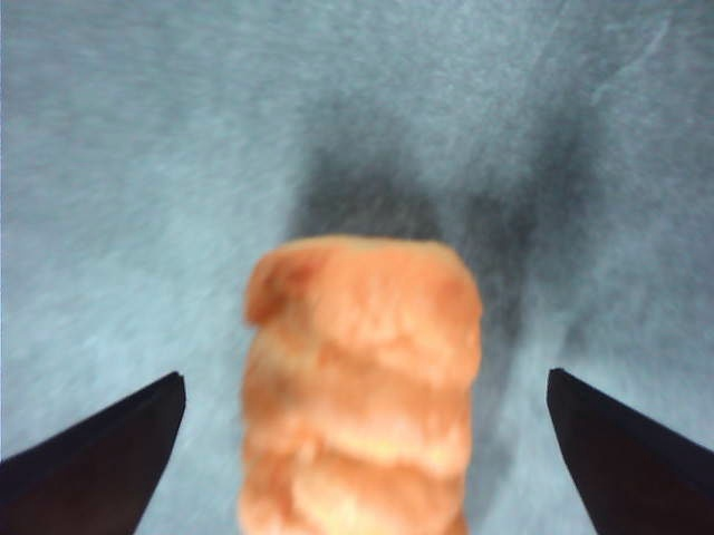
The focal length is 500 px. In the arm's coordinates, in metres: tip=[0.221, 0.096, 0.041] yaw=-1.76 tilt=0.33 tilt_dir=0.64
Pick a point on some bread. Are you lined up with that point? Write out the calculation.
Bread: at (363, 390)
Where the gripper would land: (370, 386)
Offset right in the image ≈ 0.004 m
Offset up in the image ≈ 0.008 m
Image right, in the arm's axes = (cos(yaw), sin(yaw)) = (cos(-1.76), sin(-1.76)) = (-0.188, -0.982)
Image up, in the arm's axes = (-sin(yaw), cos(yaw)) = (0.982, -0.188)
Move = offset right × image right + offset up × image up = 0.004 × (-0.188, -0.982) + 0.008 × (0.982, -0.188) = (0.007, -0.005) m
New position = tip + move = (0.221, 0.096) + (0.007, -0.005) = (0.228, 0.091) m
Distance to move = √(0.007² + (-0.005)²) = 0.009 m
Lined up (within 0.02 m)? 0.009 < 0.02, so yes
